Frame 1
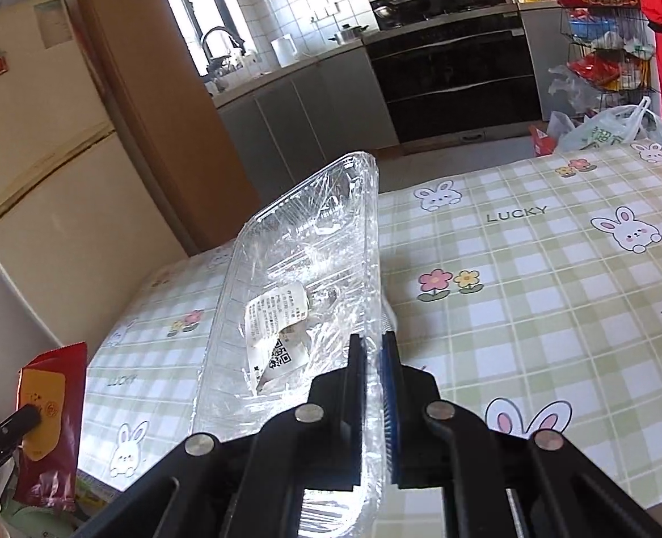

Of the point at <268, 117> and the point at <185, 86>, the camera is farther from the point at <268, 117>.
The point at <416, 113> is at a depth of 6.3 feet.
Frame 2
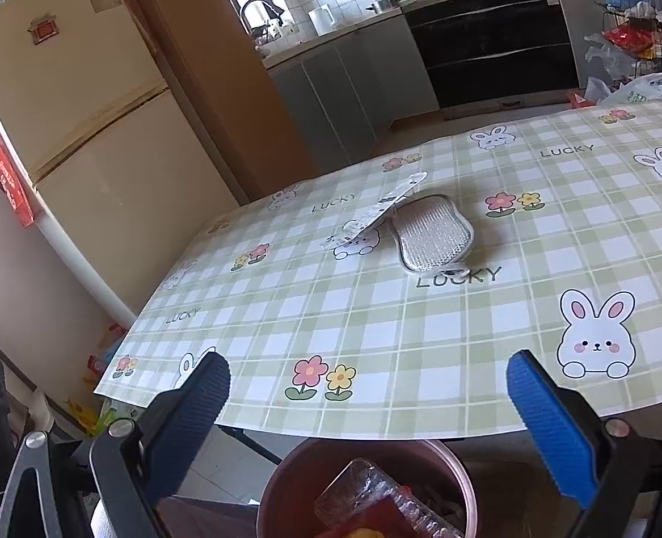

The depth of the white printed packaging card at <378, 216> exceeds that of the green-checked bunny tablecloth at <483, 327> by 0.4 feet.
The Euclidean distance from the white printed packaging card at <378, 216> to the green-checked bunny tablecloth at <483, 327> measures 0.6 feet.
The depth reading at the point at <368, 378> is 1.0 feet.
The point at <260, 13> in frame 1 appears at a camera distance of 7.3 feet.
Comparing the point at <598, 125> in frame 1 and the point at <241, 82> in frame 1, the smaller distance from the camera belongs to the point at <598, 125> in frame 1.
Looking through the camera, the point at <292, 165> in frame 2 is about 3.9 feet away.
